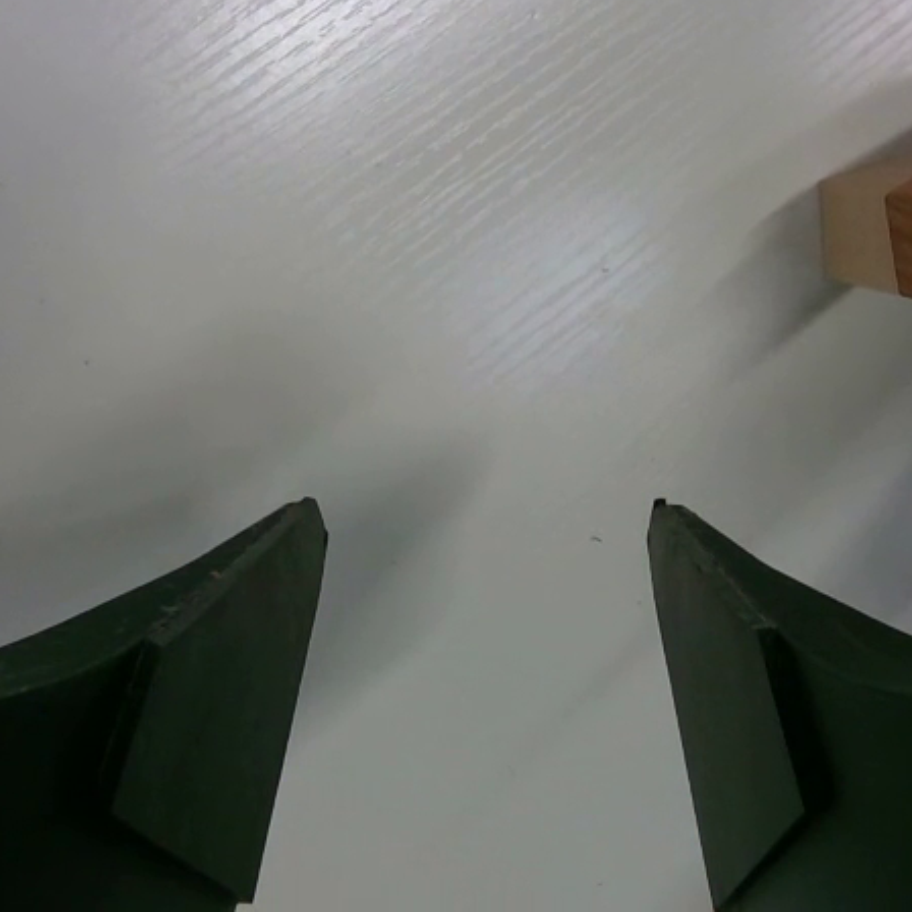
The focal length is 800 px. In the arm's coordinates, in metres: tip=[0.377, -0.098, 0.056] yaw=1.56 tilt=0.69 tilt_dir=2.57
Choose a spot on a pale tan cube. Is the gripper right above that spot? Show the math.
Pale tan cube: pixel (851, 198)
Where the gripper would land: (404, 442)
Error right in the picture ≈ 0.123 m
Error up in the picture ≈ 0.055 m
Picture right, in the arm's axes = (cos(yaw), sin(yaw)) = (cos(1.56), sin(1.56)) = (0.011, 1.000)
Picture up, in the arm's axes = (-sin(yaw), cos(yaw)) = (-1.000, 0.011)
Move = error right × picture right + error up × picture up = 0.123 × (0.011, 1.000) + 0.055 × (-1.000, 0.011) = (-0.054, 0.124) m
New position = tip + move = (0.377, -0.098) + (-0.054, 0.124) = (0.323, 0.026) m
Length of the move = √((-0.054)² + 0.124²) = 0.135 m
Lined up (within 0.02 m)? 0.135 ≥ 0.02, so no
